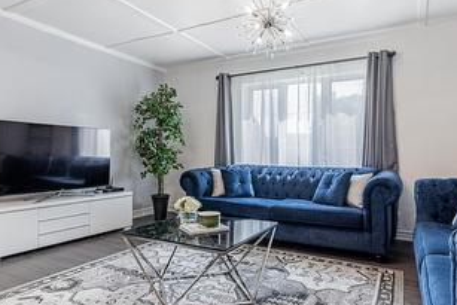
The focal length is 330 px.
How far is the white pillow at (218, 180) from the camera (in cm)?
422.3
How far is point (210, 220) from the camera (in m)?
2.383
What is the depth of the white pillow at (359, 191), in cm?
348.6
